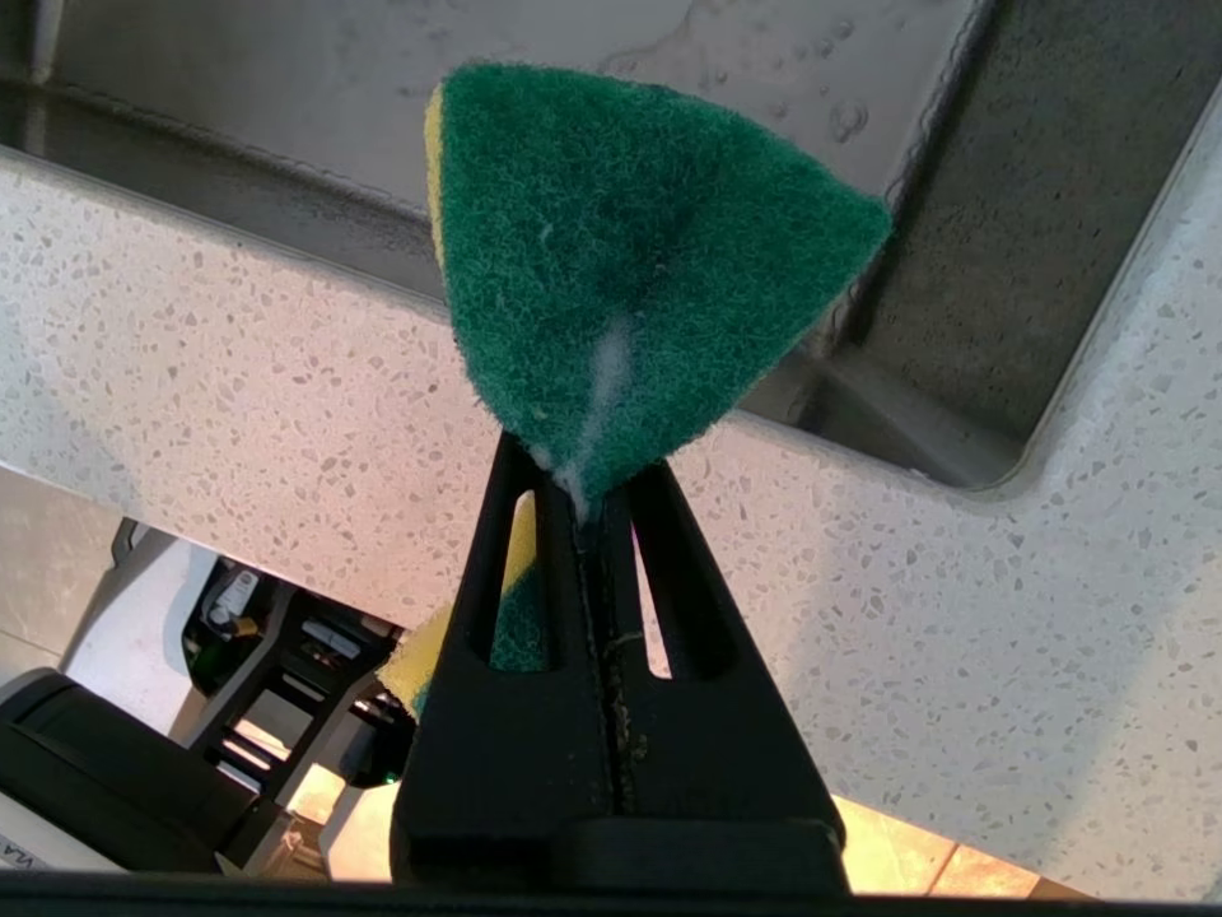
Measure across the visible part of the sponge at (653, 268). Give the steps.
True size: about 5.0 cm
Opposite edges: (483, 63), (751, 386)
Size in pixels = sqrt((751 - 483)^2 + (386 - 63)^2) = 420 px
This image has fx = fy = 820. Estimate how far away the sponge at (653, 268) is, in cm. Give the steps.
Distance = focal length * true size / size in pixels = 820 * 5.0 / 420 = 9.8 cm
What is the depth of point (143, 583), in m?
1.022
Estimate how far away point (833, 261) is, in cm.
9.7
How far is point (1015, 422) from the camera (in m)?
0.247
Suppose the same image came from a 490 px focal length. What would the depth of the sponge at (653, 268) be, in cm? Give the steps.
Distance = focal length * true size / size in pixels = 490 * 5.0 / 420 = 5.8 cm
